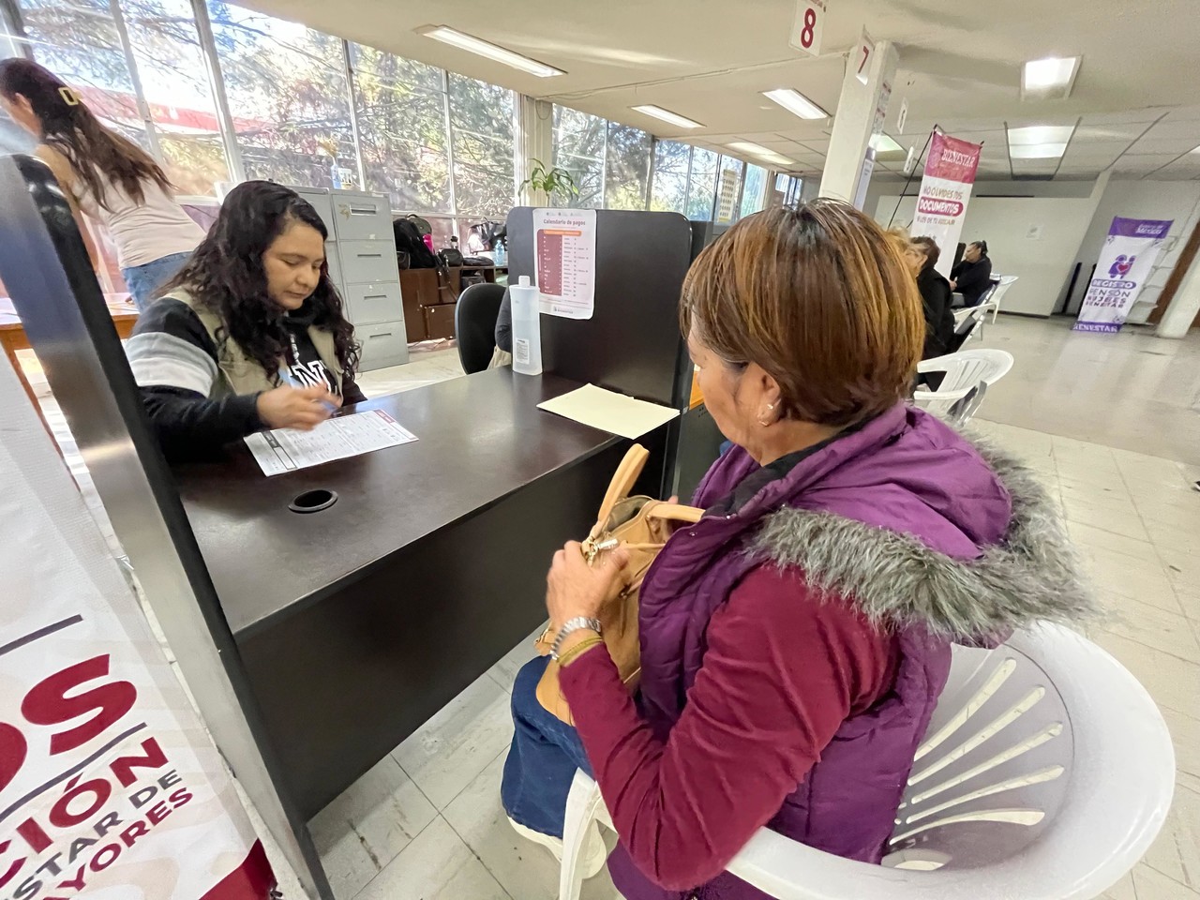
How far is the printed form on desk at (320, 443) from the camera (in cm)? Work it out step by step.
Opposite edges: (253, 458), (404, 427)
Actual size ~ 33.5 cm
Size in the image = sqrt((404 - 253)**2 + (458 - 427)**2) = 154 px
Focal length ~ 510 px
Distance from the camera = focal length * actual size / size in the image = 510 * 33.5 / 154 = 110.9 cm
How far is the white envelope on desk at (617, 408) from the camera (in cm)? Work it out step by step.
Opposite edges: (538, 405), (679, 413)
Actual size ~ 37.9 cm
Size in the image = sqrt((679 - 538)**2 + (413 - 405)**2) = 141 px
Distance from the camera = focal length * actual size / size in the image = 510 * 37.9 / 141 = 137.1 cm
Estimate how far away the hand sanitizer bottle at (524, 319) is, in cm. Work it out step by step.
Opposite edges: (524, 275), (527, 375)
Actual size ~ 31.2 cm
Size in the image = sqrt((527 - 524)**2 + (375 - 275)**2) = 100 px
Distance from the camera = focal length * actual size / size in the image = 510 * 31.2 / 100 = 159.1 cm
